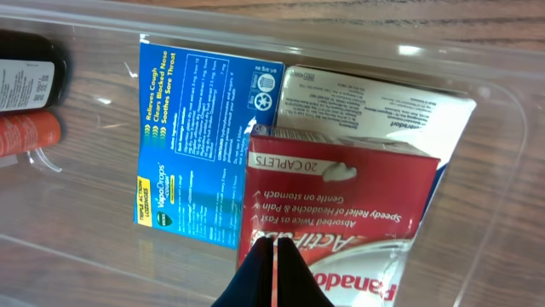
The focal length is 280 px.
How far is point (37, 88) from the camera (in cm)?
18.0
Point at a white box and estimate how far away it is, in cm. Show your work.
Position in the image: (375, 99)
Opposite edges: (280, 97), (459, 135)
Apparent span = √((459 − 280)² + (135 − 97)²) = 183 px
Physical span ≈ 8.0 cm
Depth = focal length × physical span / apparent span = 280 × 8.0 / 183 = 12.2 cm
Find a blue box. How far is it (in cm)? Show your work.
Position in the image: (196, 136)
Opposite edges: (177, 233), (213, 52)
Apparent span = √((213 − 177)² + (233 − 52)²) = 185 px
Physical span ≈ 10.9 cm
Depth = focal length × physical span / apparent span = 280 × 10.9 / 185 = 16.5 cm
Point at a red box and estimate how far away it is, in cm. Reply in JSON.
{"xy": [350, 213], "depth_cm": 10.8}
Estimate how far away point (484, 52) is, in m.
0.146
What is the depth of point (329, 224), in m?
0.109
